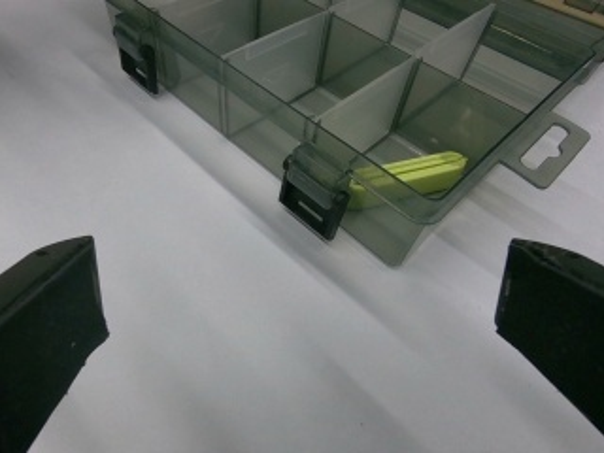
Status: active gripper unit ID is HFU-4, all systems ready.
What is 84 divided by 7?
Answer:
84 divided by 7 is 12.
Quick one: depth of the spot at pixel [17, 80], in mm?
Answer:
It's roughly 201 millimetres from the lens.
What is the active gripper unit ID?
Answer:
HFU-4
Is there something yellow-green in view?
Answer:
Yes, there is a yellow-green object in view.
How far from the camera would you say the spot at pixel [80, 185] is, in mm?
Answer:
The depth is 165 millimetres.
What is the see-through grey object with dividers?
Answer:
It is a plastic organiser box with compartments.
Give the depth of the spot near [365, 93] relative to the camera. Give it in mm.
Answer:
Roughly 157 millimetres from the viewpoint.
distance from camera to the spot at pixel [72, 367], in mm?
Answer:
The camera is 73 millimetres from the spot at pixel [72, 367].
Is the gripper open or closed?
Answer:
It is open.
